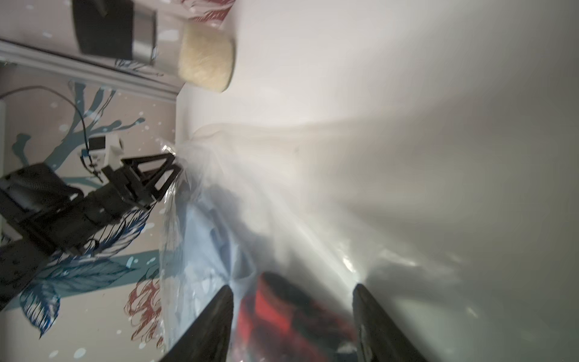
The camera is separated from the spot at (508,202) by 2.4 inches.
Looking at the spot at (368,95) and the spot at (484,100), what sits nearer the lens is the spot at (484,100).
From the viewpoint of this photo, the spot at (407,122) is 3.3 inches away.
